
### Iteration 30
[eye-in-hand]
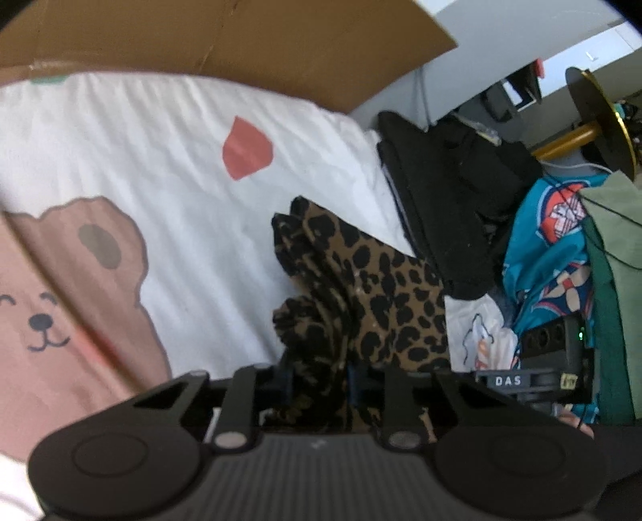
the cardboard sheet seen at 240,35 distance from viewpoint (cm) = 22

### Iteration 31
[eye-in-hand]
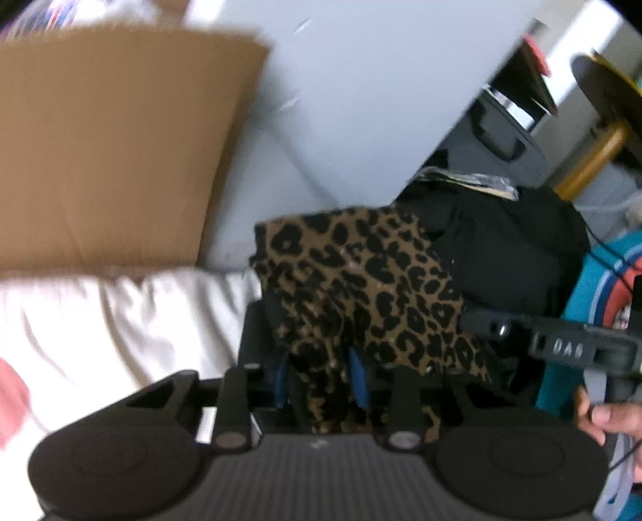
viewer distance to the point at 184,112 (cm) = 14
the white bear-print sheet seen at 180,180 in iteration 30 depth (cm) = 20
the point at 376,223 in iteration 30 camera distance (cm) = 33
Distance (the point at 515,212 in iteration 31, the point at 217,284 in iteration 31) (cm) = 47
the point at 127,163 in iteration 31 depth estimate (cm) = 15
